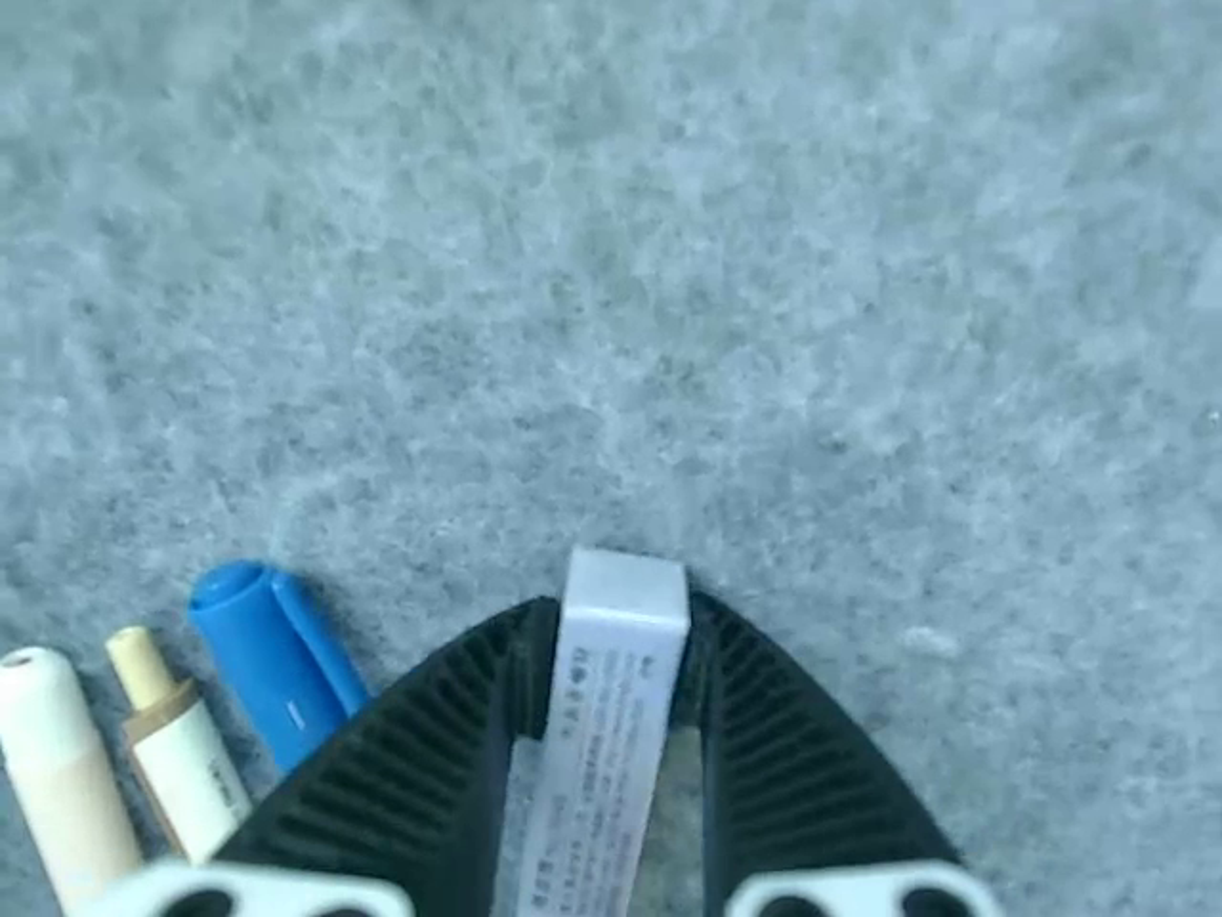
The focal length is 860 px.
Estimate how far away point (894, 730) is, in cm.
12.3
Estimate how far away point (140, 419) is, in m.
0.114
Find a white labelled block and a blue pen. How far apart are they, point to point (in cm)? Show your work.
White labelled block: pixel (608, 751), depth ≈ 10.8 cm
Blue pen: pixel (277, 660), depth ≈ 11.4 cm
Offset in the image plane ≈ 4.5 cm
Depth offset = 11.4 - 10.8 = 0.6 cm
Distance = √(offset in the image plane² + depth offset²) = √(4.5² + 0.6²) = 4.5 cm
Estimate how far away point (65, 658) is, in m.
0.126
